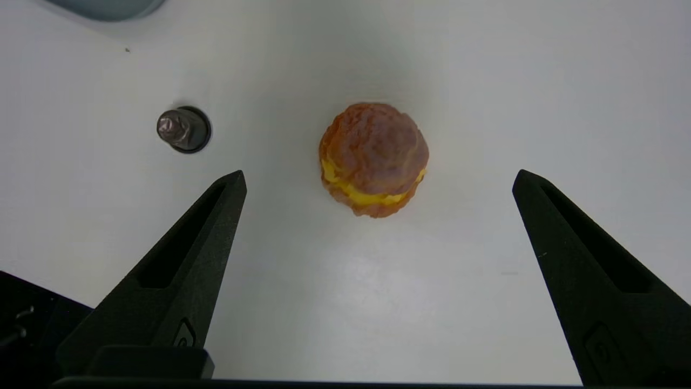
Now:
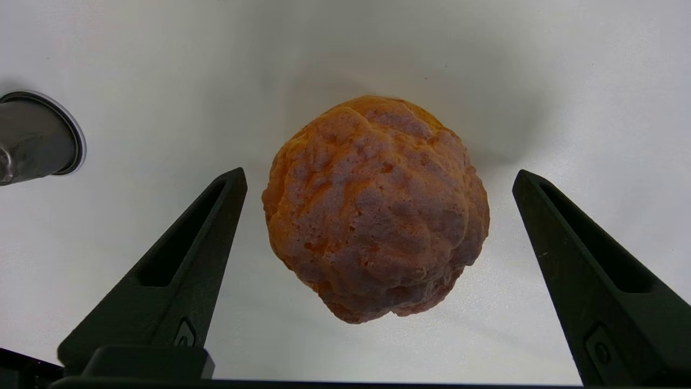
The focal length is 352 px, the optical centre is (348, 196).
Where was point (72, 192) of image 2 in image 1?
[191, 166]
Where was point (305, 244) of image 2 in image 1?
[349, 146]
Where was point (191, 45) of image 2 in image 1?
[283, 86]
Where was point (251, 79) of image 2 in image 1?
[310, 103]
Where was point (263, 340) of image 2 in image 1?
[293, 280]
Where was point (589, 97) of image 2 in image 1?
[469, 114]
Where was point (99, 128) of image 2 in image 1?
[222, 126]
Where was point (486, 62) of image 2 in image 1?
[420, 97]
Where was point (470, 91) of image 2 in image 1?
[415, 110]
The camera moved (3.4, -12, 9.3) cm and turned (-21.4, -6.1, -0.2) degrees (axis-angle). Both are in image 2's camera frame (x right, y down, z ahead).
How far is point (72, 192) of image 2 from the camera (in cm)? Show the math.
In image 1: (191, 166)
Lens distortion: small
Without the rotation = (191, 166) rotated by (21.4, 6.1, 0.2) degrees = (221, 26)
Disparity in y = 26 - 192 = -166 px
Pixels from centre = 26 - 196 = -170 px
Depth = (focal length * move down - pixels from centre * move ahead) / disparity = (352 * (-12) - (-170) * 9.3) / (-166) = (-4224 - (-1581)) / (-166) = -2643 / (-166) = 15.9 cm
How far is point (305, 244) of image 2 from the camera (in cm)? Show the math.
In image 1: (349, 146)
Lens distortion: small
Without the rotation = (349, 146) rotated by (21.4, 6.1, 0.2) degrees = (390, -4)
Disparity in y = -4 - 244 = -248 px
Pixels from centre = -4 - 196 = -200 px
Depth = (focal length * move down - pixels from centre * move ahead) / disparity = (352 * (-12) - (-200) * 9.3) / (-248) = (-4224 - (-1860)) / (-248) = -2364 / (-248) = 9.5 cm
